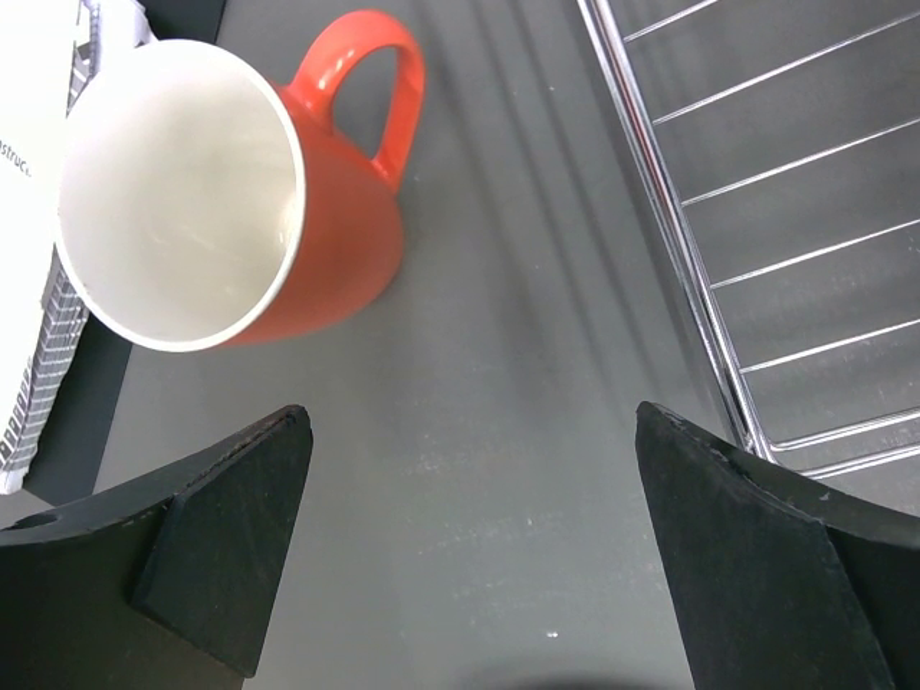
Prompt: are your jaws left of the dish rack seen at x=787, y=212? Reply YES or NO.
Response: YES

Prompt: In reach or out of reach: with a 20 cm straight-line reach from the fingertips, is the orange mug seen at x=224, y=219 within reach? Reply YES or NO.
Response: YES

